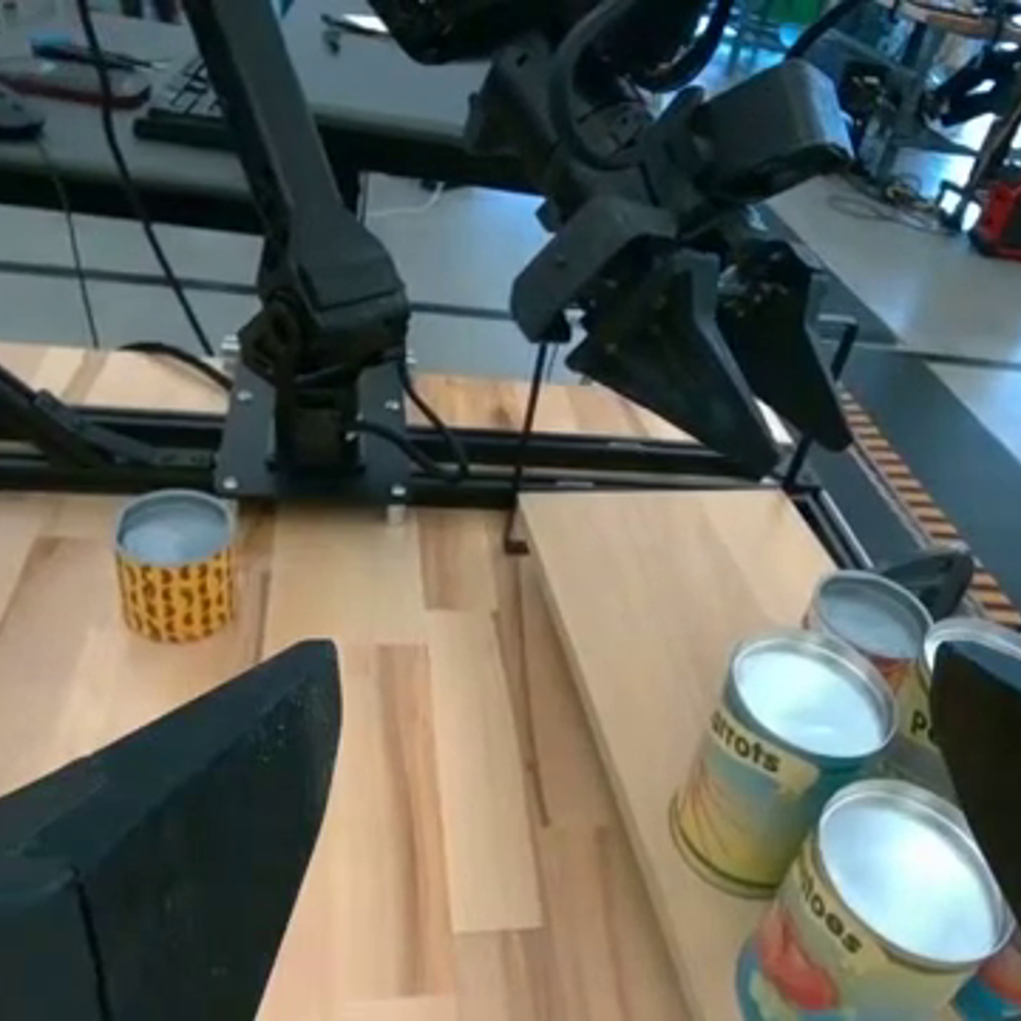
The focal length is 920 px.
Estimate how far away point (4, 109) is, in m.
0.87
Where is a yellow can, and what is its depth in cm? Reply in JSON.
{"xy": [177, 523], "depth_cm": 51.4}
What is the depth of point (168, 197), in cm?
89.2
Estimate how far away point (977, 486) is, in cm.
247.9
